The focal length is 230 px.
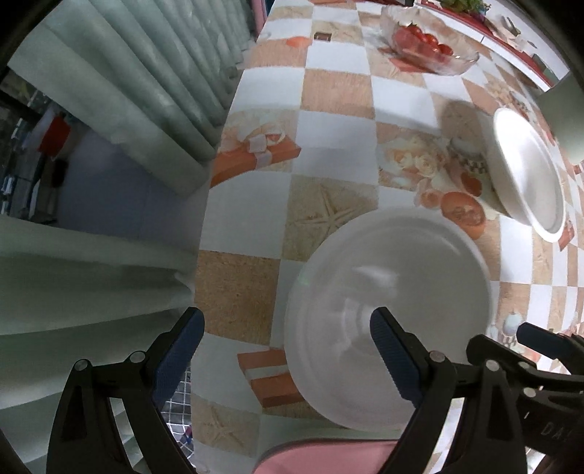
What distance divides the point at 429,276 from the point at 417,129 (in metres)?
0.133

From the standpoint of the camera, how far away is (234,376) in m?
0.143

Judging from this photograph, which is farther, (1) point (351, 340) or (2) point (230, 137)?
(2) point (230, 137)

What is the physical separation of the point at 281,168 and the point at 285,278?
8.3cm

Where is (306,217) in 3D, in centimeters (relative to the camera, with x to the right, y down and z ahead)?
(1.1, -1.4, 16.0)

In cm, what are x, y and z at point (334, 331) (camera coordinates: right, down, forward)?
(2.9, 6.2, 13.6)

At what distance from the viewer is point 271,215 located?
0.162m

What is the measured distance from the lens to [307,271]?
0.378ft

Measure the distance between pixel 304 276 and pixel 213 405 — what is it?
14.1 cm

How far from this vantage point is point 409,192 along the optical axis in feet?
0.518

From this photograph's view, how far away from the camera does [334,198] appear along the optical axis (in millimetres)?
161

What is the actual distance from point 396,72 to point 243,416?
367mm

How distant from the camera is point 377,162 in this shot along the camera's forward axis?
0.163 metres

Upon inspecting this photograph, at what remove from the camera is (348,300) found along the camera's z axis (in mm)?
141

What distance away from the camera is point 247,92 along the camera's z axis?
7.17 inches

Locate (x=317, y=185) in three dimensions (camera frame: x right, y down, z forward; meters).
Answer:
(0.019, -0.038, 0.163)

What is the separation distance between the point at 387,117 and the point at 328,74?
76 millimetres

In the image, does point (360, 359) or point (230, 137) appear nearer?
point (360, 359)

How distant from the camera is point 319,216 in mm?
160

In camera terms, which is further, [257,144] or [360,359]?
[257,144]

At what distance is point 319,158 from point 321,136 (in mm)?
22
